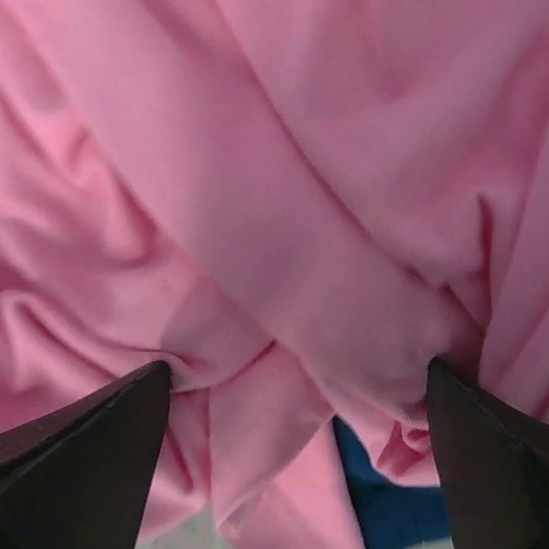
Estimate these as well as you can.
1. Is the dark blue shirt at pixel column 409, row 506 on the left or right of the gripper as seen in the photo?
right
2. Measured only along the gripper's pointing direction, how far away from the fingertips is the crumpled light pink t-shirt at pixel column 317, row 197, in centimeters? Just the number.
2.3
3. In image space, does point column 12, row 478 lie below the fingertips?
yes
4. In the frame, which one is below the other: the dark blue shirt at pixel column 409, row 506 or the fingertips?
the dark blue shirt at pixel column 409, row 506
